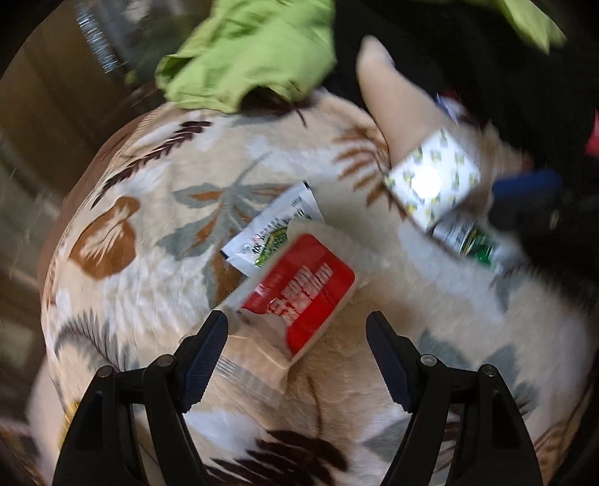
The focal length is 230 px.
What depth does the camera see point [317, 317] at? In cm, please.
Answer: About 12.0 centimeters.
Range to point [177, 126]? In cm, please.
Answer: Point [177, 126] sits about 27.9 centimeters away.
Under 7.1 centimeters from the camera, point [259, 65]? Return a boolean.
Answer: False
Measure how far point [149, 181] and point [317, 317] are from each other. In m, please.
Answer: Somewhere around 0.265 meters.
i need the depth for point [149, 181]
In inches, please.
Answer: The depth is 9.5 inches.
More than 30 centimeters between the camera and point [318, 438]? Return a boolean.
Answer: False
